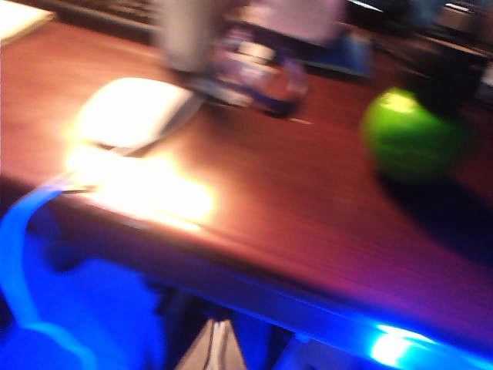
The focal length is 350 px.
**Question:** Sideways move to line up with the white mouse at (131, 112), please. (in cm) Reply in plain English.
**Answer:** 10.0 centimetres left or so.

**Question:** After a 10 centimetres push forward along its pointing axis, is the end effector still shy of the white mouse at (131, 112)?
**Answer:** yes

